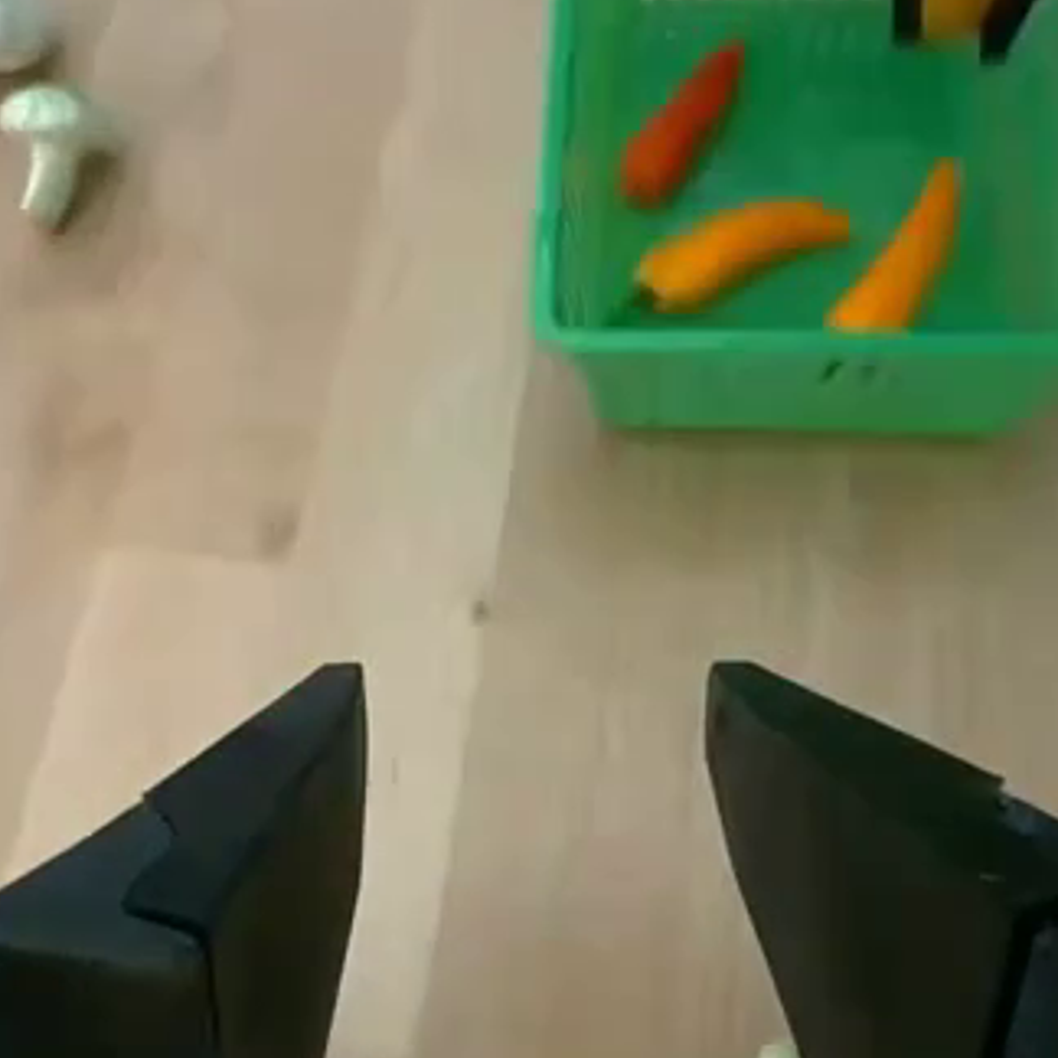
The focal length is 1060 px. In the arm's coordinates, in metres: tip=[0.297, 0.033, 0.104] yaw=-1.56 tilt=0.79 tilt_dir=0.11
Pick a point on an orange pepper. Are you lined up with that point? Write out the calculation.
Orange pepper: pixel (762, 230)
Spot straight below the gripper: (548, 878)
Offset right in the picture ≈ 0.056 m
Offset up in the picture ≈ 0.142 m
Picture right, in the arm's axes = (cos(yaw), sin(yaw)) = (cos(-1.56), sin(-1.56)) = (0.011, -1.000)
Picture up, in the arm's axes = (-sin(yaw), cos(yaw)) = (1.000, 0.011)
Move = offset right × picture right + offset up × picture up = 0.056 × (0.011, -1.000) + 0.142 × (1.000, 0.011) = (0.143, -0.054) m
New position = tip + move = (0.297, 0.033) + (0.143, -0.054) = (0.440, -0.021) m
Length of the move = √(0.143² + (-0.054)²) = 0.153 m
Lined up (within 0.02 m)? 0.153 ≥ 0.02, so no
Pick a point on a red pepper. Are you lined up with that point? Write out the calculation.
Red pepper: pixel (667, 145)
Spot straight below the gripper: (548, 878)
Offset right in the picture ≈ 0.037 m
Offset up in the picture ≈ 0.170 m
Picture right, in the arm's axes = (cos(yaw), sin(yaw)) = (cos(-1.56), sin(-1.56)) = (0.011, -1.000)
Picture up, in the arm's axes = (-sin(yaw), cos(yaw)) = (1.000, 0.011)
Move = offset right × picture right + offset up × picture up = 0.037 × (0.011, -1.000) + 0.170 × (1.000, 0.011) = (0.170, -0.035) m
New position = tip + move = (0.297, 0.033) + (0.170, -0.035) = (0.467, -0.002) m
Length of the move = √(0.170² + (-0.035)²) = 0.174 m
Lined up (within 0.02 m)? 0.174 ≥ 0.02, so no
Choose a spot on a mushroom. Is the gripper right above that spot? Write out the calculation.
Mushroom: pixel (50, 115)
Spot straight below the gripper: (548, 878)
Offset right in the picture ≈ -0.119 m
Offset up in the picture ≈ 0.185 m
Picture right, in the arm's axes = (cos(yaw), sin(yaw)) = (cos(-1.56), sin(-1.56)) = (0.011, -1.000)
Picture up, in the arm's axes = (-sin(yaw), cos(yaw)) = (1.000, 0.011)
Move = offset right × picture right + offset up × picture up = -0.119 × (0.011, -1.000) + 0.185 × (1.000, 0.011) = (0.184, 0.121) m
New position = tip + move = (0.297, 0.033) + (0.184, 0.121) = (0.481, 0.154) m
Length of the move = √(0.184² + 0.121²) = 0.220 m
Lined up (within 0.02 m)? 0.220 ≥ 0.02, so no
